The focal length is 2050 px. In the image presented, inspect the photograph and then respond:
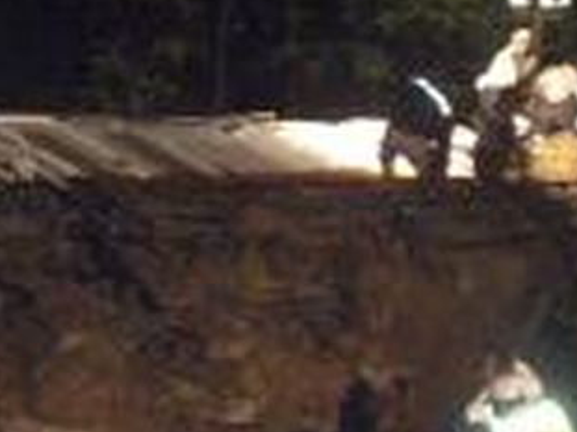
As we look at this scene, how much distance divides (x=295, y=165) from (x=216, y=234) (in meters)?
1.21

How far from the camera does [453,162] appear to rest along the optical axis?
11.9 metres

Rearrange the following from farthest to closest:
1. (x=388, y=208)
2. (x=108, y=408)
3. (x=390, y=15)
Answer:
(x=390, y=15) > (x=388, y=208) > (x=108, y=408)

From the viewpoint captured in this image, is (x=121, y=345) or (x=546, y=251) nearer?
(x=121, y=345)

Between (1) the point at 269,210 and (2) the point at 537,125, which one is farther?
(2) the point at 537,125

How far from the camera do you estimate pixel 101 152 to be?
10522 mm

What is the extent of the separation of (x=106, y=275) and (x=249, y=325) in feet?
2.44

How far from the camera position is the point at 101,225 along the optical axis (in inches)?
375

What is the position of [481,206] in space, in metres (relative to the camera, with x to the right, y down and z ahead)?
(1.03, -0.05, 10.97)

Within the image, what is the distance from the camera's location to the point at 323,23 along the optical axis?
1602 centimetres

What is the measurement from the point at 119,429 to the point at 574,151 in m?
4.36

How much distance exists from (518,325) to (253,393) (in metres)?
2.19

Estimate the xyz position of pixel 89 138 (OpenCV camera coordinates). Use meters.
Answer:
(-1.04, -0.41, 10.80)

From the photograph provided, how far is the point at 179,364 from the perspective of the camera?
9374mm

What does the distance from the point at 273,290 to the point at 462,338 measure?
124 centimetres

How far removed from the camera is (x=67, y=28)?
1665 cm

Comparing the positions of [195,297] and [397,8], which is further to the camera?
[397,8]

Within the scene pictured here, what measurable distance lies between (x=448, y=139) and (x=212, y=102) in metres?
4.49

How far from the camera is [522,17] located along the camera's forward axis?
14.3 m

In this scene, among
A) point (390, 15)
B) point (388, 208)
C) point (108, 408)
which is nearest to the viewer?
point (108, 408)

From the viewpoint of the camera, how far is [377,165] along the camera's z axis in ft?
37.6

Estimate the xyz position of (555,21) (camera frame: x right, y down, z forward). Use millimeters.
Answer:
(1938, -1411, 14943)

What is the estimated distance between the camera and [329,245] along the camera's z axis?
1028 cm
